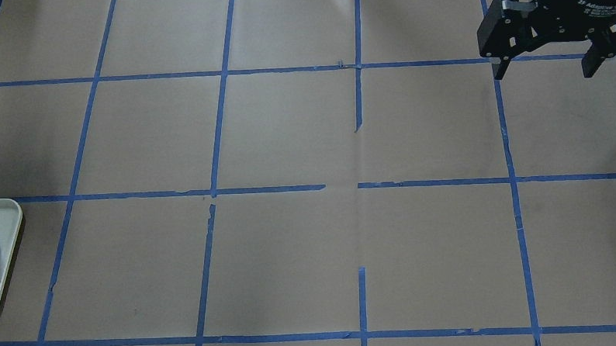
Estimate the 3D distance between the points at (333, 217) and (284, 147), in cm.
15.5
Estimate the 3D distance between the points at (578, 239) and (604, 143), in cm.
18.1
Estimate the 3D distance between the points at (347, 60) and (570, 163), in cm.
42.5
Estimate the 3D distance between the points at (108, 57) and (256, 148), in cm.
36.6
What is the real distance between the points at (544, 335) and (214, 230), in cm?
52.1
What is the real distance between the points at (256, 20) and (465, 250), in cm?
58.8
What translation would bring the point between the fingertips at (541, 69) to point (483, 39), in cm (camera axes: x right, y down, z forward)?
-7.2, -1.8, -4.8
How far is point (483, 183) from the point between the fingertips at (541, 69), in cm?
32.9
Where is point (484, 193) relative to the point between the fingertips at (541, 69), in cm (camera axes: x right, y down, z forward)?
1.7, 12.8, 30.4
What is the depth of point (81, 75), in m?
1.009
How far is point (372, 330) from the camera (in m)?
0.788
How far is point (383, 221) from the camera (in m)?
0.857
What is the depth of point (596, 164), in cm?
87.3
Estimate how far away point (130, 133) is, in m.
0.949
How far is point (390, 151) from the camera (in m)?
0.906
